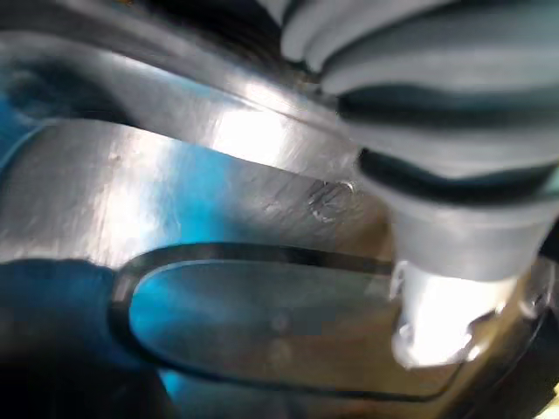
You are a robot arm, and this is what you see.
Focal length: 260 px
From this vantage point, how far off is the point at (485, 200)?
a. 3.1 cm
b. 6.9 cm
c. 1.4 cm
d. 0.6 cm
b. 6.9 cm
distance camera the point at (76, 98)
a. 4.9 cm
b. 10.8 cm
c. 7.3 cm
b. 10.8 cm
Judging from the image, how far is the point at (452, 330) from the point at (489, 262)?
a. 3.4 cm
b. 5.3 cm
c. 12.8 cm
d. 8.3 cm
b. 5.3 cm
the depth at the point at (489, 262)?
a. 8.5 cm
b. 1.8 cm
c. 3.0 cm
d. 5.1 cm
a. 8.5 cm
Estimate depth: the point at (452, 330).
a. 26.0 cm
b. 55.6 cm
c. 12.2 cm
c. 12.2 cm
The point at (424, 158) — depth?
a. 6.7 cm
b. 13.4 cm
a. 6.7 cm
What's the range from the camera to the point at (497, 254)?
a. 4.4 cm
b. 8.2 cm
b. 8.2 cm
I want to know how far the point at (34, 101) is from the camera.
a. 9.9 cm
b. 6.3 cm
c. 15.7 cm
a. 9.9 cm
